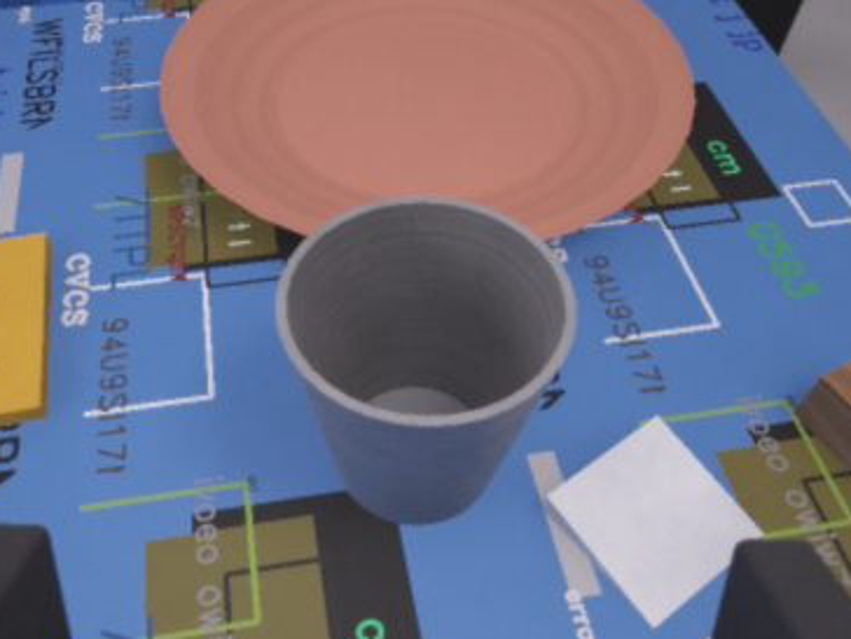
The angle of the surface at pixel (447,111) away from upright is 90°.
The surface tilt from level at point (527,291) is 81°.
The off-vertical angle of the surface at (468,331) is 9°.
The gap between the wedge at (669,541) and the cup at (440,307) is 2 cm.
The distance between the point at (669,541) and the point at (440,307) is 11 cm.
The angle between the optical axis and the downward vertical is 40°.
